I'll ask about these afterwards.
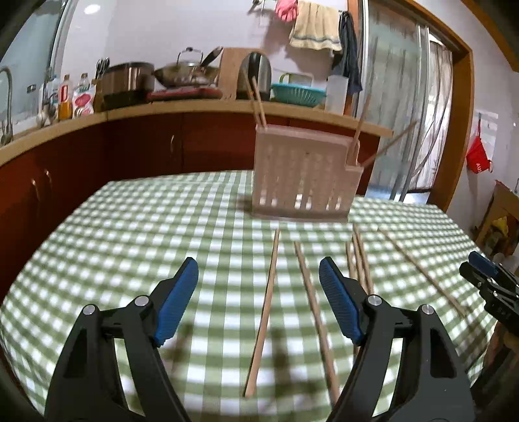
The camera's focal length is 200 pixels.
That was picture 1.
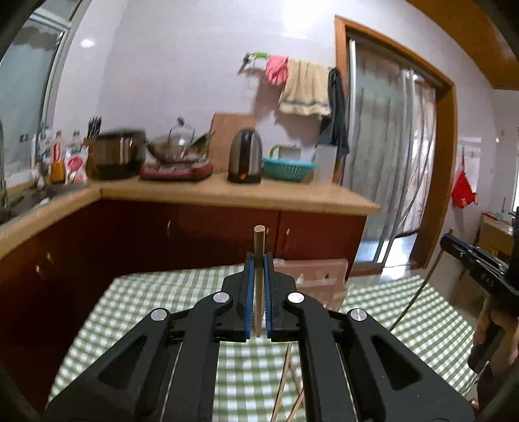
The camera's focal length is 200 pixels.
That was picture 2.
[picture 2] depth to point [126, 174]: 0.76m.
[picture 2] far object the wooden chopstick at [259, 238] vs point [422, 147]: Point [422, 147].
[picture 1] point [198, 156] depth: 0.68m.
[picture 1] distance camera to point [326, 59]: 0.92m.
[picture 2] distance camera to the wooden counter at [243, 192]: 0.70m.
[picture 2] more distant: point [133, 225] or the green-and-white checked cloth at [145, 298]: Point [133, 225].
